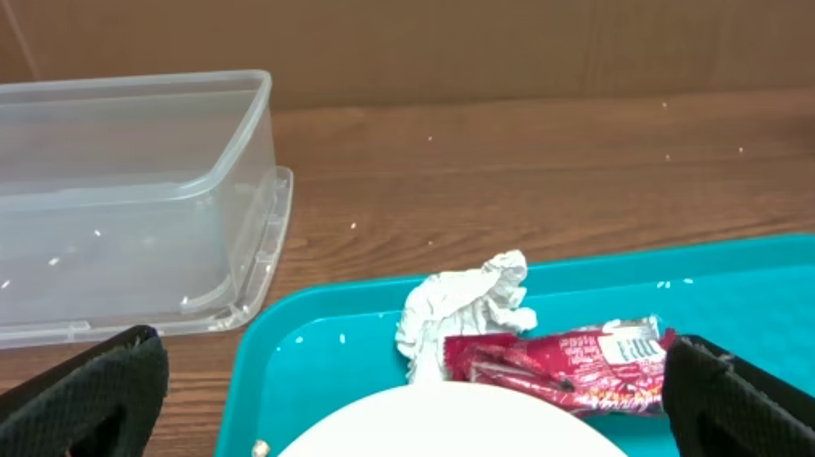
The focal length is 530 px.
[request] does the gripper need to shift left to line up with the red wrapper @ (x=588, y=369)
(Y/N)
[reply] N
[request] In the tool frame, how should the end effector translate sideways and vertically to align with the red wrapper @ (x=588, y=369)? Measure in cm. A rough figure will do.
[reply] 9 right, 14 down
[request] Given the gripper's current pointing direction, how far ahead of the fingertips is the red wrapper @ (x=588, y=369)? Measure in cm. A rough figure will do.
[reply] 13
